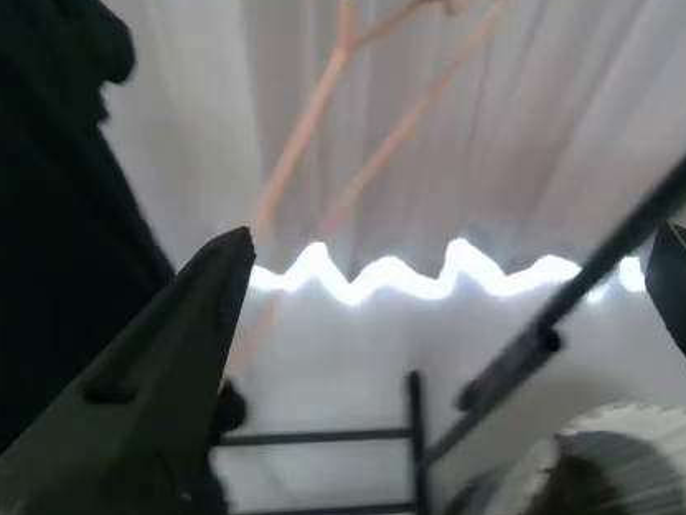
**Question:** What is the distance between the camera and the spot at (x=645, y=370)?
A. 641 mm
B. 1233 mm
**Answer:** B. 1233 mm

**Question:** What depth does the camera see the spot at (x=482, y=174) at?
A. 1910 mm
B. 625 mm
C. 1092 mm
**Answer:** C. 1092 mm

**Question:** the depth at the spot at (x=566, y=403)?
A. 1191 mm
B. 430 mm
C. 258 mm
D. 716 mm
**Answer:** A. 1191 mm

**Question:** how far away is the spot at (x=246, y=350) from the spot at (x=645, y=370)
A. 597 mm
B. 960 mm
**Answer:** B. 960 mm

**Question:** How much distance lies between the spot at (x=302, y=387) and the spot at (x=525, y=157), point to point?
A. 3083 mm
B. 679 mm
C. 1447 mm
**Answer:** B. 679 mm

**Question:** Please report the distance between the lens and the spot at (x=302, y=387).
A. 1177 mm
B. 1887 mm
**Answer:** A. 1177 mm

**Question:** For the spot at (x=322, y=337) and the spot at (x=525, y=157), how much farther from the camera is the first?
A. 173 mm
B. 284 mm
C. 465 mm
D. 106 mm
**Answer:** A. 173 mm

